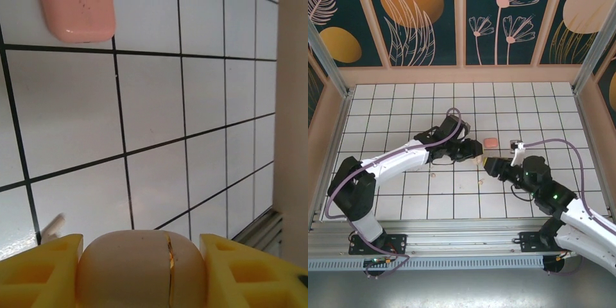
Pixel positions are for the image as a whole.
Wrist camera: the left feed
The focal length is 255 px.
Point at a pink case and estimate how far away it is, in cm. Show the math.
Position in the image: (78, 19)
Edges: (45, 21), (116, 21)
Size in pixels = 116 - 45 = 71 px
Physical size: about 5.7 cm
Distance from the camera = focal length * physical size / size in pixels = 255 * 5.7 / 71 = 20.5 cm
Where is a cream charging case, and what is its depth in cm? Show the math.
Position in the image: (141, 266)
Edges: (77, 268), (205, 268)
Size in pixels = 205 - 77 = 128 px
Physical size: about 3.8 cm
Distance from the camera = focal length * physical size / size in pixels = 255 * 3.8 / 128 = 7.6 cm
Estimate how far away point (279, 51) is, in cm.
52.8
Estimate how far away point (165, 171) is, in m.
0.306
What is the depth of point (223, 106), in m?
0.377
